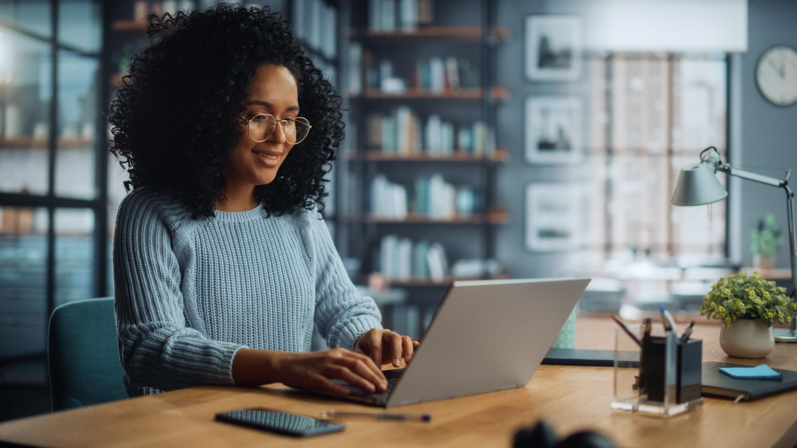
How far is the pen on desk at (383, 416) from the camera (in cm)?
95.0
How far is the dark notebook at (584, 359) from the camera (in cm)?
142.5
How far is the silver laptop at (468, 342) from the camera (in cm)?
103.7
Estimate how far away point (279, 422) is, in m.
0.899
